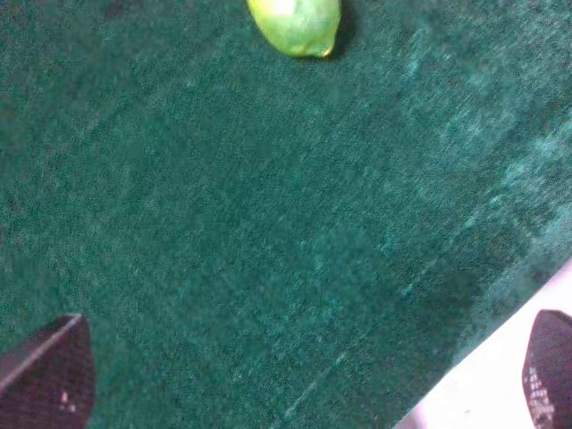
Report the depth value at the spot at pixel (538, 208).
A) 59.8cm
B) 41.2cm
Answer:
B)
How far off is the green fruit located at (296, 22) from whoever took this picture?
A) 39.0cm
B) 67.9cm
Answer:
A)
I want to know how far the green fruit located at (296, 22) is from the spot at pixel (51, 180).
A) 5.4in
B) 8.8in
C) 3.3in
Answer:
B)
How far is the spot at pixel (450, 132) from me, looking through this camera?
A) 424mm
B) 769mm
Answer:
A)
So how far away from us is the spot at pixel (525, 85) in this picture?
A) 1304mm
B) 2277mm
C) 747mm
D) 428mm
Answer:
D)
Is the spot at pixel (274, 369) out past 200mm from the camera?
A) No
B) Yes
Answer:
B)
